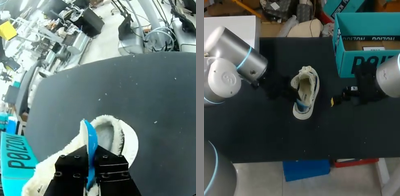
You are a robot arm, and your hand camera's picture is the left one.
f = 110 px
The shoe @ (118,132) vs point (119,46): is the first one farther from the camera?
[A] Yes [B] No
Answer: B
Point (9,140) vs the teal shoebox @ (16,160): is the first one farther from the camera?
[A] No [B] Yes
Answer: B
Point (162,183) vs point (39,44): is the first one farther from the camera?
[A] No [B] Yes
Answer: A
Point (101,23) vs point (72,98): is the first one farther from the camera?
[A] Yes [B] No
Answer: A
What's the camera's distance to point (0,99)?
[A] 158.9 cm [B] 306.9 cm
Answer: B
